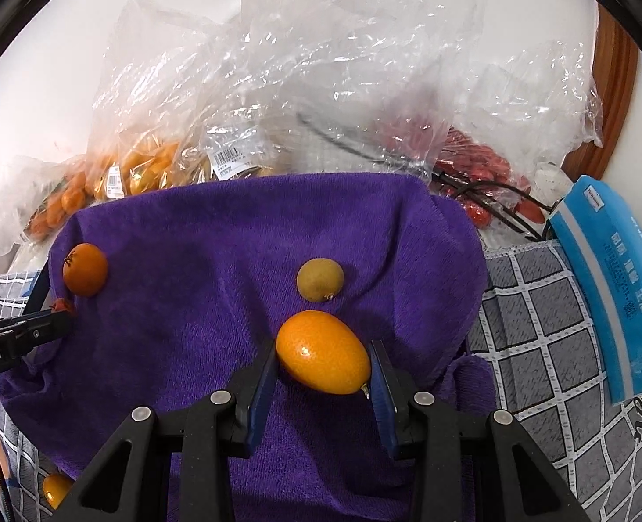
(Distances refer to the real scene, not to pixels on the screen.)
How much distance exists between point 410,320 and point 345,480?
0.083m

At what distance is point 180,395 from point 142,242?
0.443ft

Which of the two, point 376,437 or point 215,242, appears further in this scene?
point 215,242

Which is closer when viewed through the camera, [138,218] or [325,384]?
[325,384]

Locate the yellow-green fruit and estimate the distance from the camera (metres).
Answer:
(321, 280), 0.138 metres

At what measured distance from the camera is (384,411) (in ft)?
0.250

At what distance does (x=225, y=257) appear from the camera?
17.3 centimetres

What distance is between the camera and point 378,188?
0.536 feet

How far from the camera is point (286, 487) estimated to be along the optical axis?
89 mm

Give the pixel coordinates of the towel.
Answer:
(186, 331)

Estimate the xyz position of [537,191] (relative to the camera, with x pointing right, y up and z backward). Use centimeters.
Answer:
(22.0, 7.6, -20.5)

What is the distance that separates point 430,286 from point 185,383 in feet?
0.456

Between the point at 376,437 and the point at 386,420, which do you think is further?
the point at 376,437

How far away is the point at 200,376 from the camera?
125 mm

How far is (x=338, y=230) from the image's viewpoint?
17.0 cm

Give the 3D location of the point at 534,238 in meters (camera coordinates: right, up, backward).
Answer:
(0.165, 0.021, -0.161)

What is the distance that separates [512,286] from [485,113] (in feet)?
0.588

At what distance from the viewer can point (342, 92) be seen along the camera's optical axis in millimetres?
148

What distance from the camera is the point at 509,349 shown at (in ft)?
0.403
